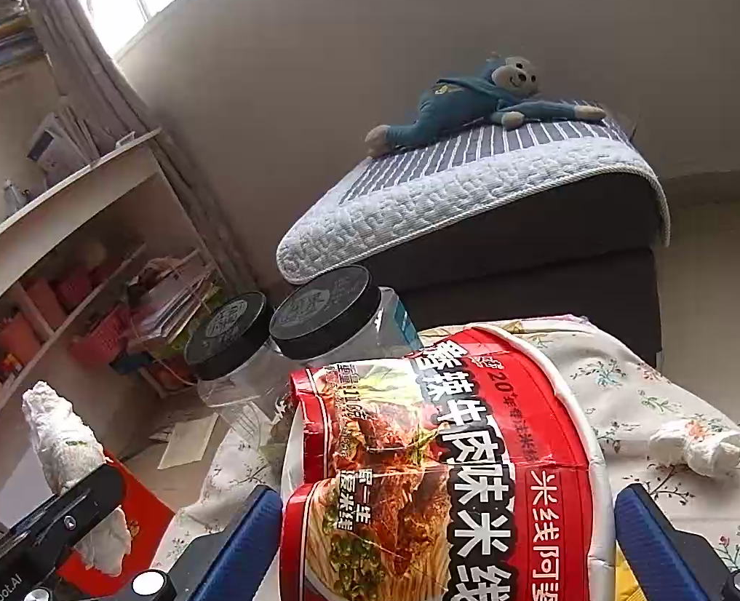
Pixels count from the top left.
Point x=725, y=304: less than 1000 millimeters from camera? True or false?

True.

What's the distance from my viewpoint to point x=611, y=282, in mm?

About 557 millimeters.

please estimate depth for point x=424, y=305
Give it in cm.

About 67.3 centimeters.

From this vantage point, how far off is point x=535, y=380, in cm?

About 12.8 centimeters.

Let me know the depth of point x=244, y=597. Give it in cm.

About 8.3 centimeters.

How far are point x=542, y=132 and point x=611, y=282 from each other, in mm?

About 255 millimeters.

